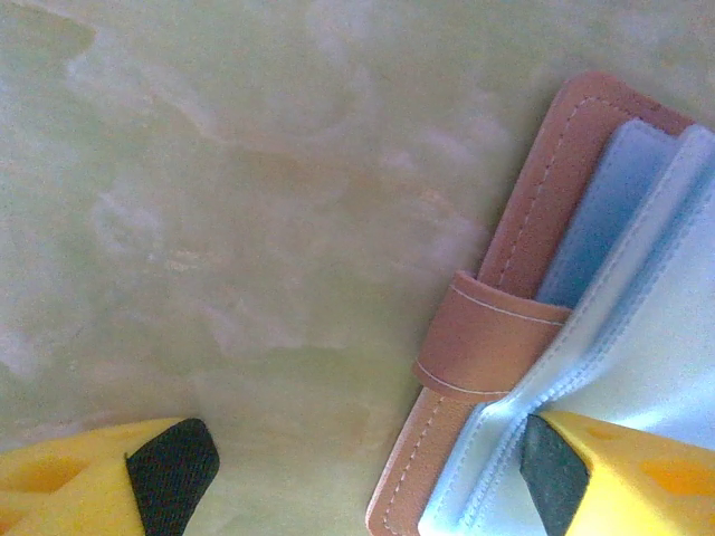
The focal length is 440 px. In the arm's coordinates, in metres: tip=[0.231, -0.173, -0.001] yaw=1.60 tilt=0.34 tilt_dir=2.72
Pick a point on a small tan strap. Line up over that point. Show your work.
Small tan strap: pixel (487, 335)
Going straight down, the gripper lands at: (362, 404)
Offset right in the image ≈ 0.019 m
Offset up in the image ≈ 0.021 m
Image right, in the arm's axes = (cos(yaw), sin(yaw)) = (cos(1.60), sin(1.60)) = (-0.029, 1.000)
Image up, in the arm's axes = (-sin(yaw), cos(yaw)) = (-1.000, -0.029)
Move = offset right · image right + offset up · image up = 0.019 · (-0.029, 1.000) + 0.021 · (-1.000, -0.029) = (-0.022, 0.018) m
Goal = tip + move = (0.231, -0.173) + (-0.022, 0.018) = (0.209, -0.155) m
Length of the move = √((-0.022)² + 0.018²) = 0.028 m
Lined up before the move (within 0.02 m)? 0.028 ≥ 0.02, so no
